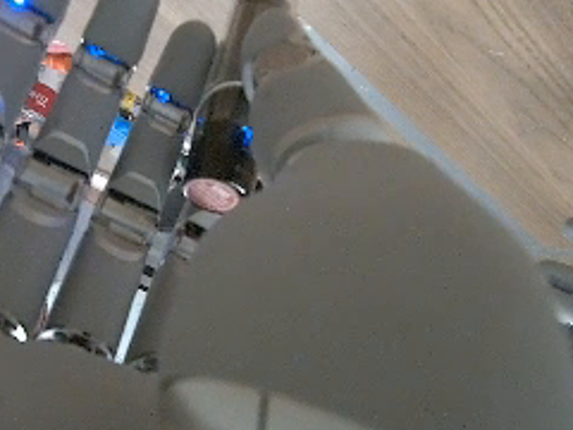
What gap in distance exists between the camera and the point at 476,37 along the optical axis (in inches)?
13.99

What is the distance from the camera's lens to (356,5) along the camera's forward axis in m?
0.356

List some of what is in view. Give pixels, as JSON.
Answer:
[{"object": "lipstick", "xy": [213, 189]}]

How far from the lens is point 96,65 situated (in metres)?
0.123

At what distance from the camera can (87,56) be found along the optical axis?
12.3cm

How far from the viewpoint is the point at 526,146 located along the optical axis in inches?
17.89
